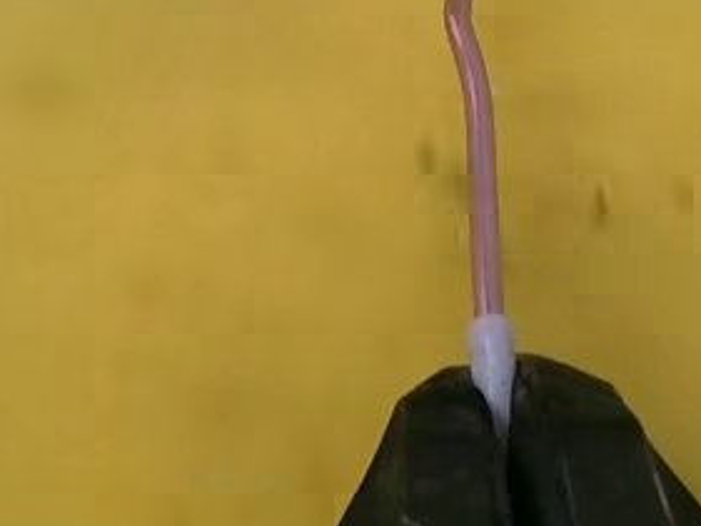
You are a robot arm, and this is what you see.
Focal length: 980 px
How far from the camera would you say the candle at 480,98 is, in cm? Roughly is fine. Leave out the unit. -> 12
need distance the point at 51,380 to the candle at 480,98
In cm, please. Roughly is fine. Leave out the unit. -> 6
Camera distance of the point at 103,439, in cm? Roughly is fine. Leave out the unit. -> 12
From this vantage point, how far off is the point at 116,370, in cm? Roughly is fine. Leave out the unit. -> 13
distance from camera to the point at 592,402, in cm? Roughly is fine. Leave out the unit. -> 8
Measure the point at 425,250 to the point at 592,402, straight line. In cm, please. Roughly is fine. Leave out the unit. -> 5
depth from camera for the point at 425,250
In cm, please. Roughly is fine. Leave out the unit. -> 13
